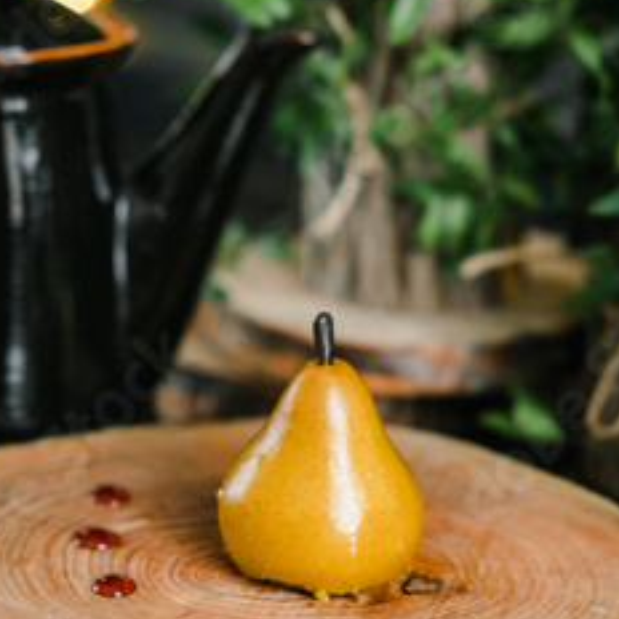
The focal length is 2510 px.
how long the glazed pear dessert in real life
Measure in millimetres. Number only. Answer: 85
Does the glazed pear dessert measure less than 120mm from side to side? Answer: Yes
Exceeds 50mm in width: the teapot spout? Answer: No
